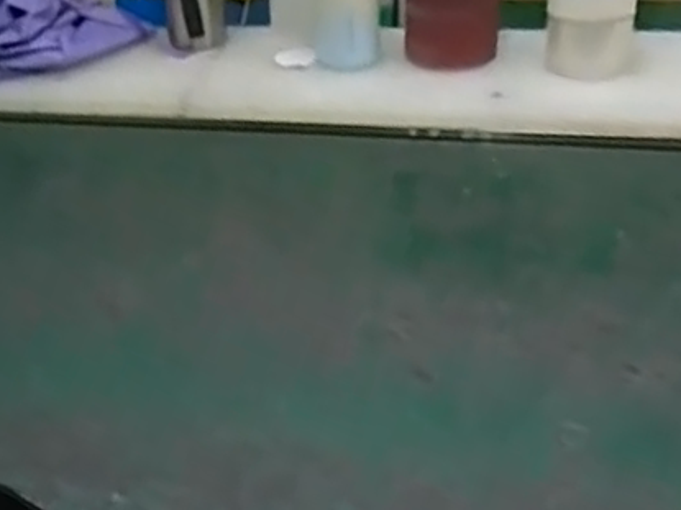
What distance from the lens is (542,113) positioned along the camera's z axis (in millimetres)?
1069

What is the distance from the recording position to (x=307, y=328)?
2.556 ft

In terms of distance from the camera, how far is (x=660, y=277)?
32.72 inches

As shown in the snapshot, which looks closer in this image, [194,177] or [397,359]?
[397,359]

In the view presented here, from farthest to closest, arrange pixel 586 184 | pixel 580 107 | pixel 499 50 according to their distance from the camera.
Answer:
pixel 499 50 → pixel 580 107 → pixel 586 184

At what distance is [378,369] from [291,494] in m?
0.146

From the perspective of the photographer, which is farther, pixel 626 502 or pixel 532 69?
pixel 532 69

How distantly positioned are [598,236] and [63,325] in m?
0.457

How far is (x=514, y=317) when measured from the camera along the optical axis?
79.7 cm

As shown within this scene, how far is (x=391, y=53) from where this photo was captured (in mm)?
1166

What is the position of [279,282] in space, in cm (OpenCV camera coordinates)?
(-5.2, 2.3, 83.5)

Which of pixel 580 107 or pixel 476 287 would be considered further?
pixel 580 107

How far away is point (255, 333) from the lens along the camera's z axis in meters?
0.768

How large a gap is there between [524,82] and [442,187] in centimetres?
20.9

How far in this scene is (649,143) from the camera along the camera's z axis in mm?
1053

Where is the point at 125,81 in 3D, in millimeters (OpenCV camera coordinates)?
(-256, -209, 1161)

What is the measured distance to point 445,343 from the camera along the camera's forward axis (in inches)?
30.18

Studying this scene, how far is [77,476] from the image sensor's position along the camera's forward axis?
629 mm

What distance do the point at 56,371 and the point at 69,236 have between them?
0.211 metres

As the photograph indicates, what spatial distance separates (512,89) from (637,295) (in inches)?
14.32

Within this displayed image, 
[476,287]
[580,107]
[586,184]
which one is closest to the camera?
[476,287]

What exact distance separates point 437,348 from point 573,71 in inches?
18.74

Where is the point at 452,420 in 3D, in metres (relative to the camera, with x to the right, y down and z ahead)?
(0.073, 0.112, 0.693)
